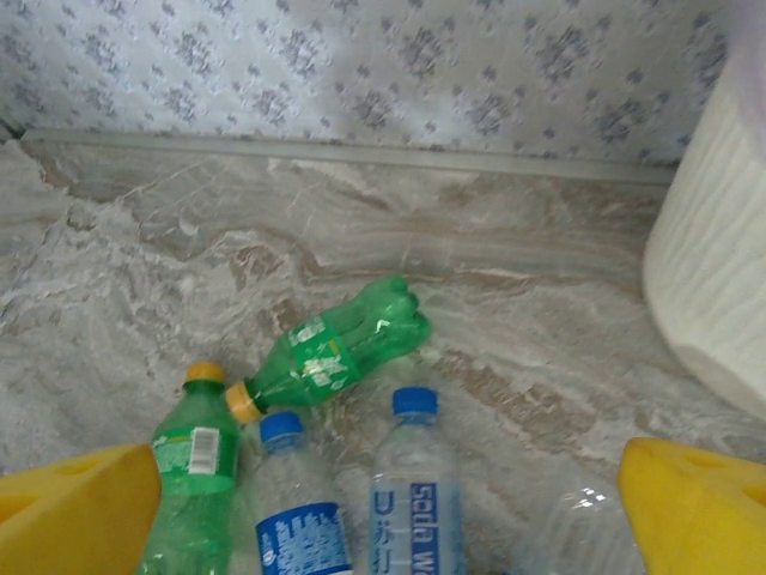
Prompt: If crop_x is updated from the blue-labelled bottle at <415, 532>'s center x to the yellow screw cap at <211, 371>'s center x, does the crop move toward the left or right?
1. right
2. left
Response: 2. left

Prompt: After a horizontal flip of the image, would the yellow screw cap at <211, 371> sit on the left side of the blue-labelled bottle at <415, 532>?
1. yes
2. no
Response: 2. no

